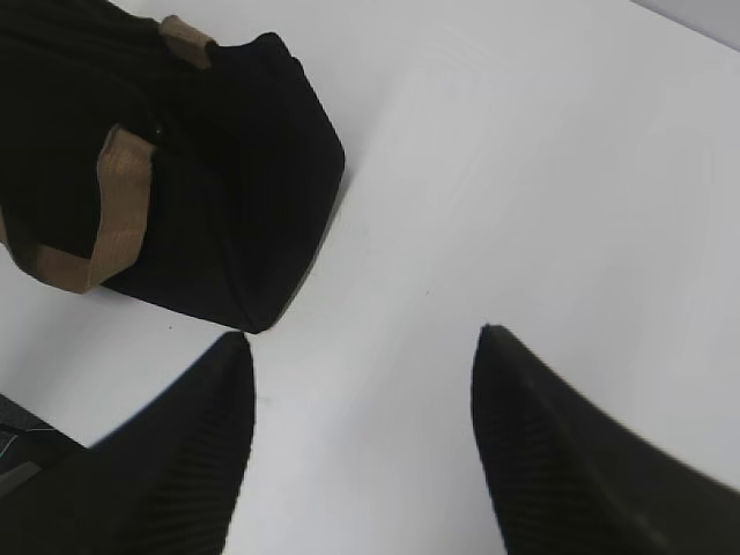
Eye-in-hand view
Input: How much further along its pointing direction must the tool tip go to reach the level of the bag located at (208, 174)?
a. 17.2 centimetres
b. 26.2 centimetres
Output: a.
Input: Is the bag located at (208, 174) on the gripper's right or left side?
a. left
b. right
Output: a.
